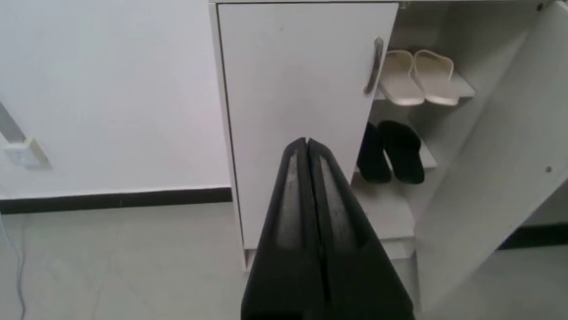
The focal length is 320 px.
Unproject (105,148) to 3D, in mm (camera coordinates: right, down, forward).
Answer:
(-567, -37, 1015)

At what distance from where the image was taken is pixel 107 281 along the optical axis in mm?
1031

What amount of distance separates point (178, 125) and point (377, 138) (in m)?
0.594

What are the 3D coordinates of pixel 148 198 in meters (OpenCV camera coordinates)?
(-0.506, 0.143, 1.189)

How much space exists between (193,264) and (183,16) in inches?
30.20

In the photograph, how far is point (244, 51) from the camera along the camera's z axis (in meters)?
0.502

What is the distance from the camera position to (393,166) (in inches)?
34.93

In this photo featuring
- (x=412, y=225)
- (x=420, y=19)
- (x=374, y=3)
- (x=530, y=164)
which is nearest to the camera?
(x=374, y=3)

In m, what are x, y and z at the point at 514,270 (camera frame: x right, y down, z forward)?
(0.816, 0.391, 1.136)

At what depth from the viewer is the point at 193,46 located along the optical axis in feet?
2.679

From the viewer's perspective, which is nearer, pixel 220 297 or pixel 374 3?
pixel 374 3

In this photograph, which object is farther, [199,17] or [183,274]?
[183,274]

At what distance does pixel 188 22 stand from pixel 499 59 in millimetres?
690

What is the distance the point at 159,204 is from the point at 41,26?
2.233 ft

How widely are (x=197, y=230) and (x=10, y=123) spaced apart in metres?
0.644

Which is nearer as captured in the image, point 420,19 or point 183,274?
point 420,19

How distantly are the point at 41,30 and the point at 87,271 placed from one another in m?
0.742

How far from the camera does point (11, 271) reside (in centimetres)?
103.9

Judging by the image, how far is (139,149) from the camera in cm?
103.4

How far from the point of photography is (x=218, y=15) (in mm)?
455

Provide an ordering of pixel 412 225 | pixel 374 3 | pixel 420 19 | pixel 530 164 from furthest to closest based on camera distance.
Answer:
pixel 412 225 > pixel 420 19 > pixel 530 164 > pixel 374 3

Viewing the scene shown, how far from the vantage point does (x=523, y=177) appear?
67.4cm

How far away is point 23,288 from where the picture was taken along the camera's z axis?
39.59 inches
